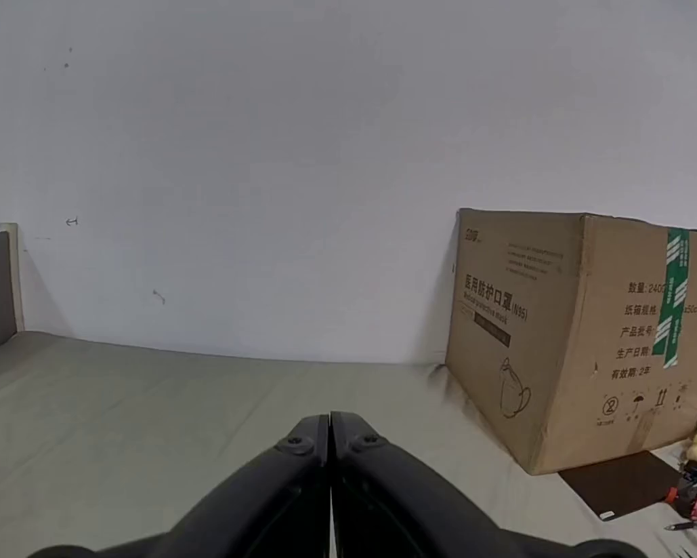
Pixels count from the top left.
Check if pixel (489, 297) is closer to camera than pixel (84, 330).
yes

Give an estimate of the distance between pixel (82, 138) and pixel (489, 297).
It's about 1.325 m.

Is pixel (75, 512) nearer the camera than pixel (36, 135), or is it the reverse?
Pretty sure it's pixel (75, 512).

How far does pixel (403, 161) lie from the point of view of this shot?
The depth is 1.114 m.

What's the range from the camera to pixel (82, 138)?
Looks like 1.009 m.

